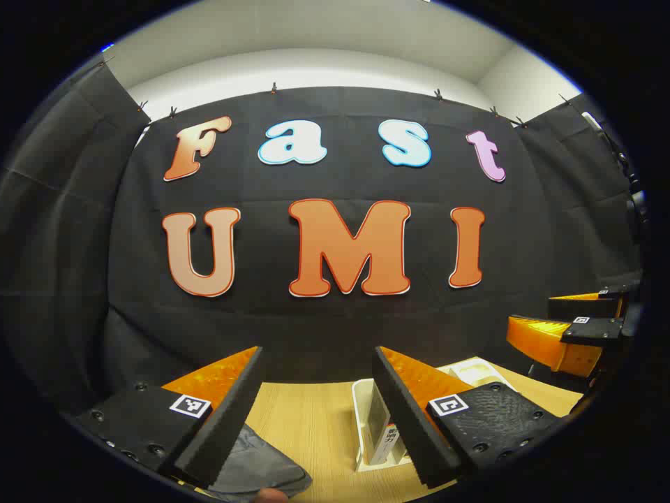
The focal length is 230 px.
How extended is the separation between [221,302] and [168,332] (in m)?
0.302

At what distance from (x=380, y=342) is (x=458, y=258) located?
1.368 feet

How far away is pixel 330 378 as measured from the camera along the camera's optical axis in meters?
0.684

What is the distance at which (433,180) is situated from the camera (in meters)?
0.671

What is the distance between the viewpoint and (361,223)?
2.206 feet

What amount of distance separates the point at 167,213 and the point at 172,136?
0.391 metres

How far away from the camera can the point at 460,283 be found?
2.200 ft

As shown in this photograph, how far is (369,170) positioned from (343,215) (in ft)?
0.642

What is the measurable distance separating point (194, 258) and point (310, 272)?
387 millimetres

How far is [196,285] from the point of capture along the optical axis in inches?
24.52

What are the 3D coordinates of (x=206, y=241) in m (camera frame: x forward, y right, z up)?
(0.628, -0.407, 0.039)

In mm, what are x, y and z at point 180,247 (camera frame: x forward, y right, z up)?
(616, -513, 18)

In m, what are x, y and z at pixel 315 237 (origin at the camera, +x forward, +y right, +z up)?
(0.656, -0.056, 0.048)

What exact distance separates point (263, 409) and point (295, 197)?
763mm

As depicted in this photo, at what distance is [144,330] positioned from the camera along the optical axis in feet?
1.964

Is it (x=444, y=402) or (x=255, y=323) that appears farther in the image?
(x=255, y=323)

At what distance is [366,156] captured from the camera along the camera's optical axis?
0.677m

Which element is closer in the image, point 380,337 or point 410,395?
point 410,395

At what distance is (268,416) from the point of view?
18.00 inches

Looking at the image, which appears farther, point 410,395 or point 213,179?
point 213,179

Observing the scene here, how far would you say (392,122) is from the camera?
0.663m
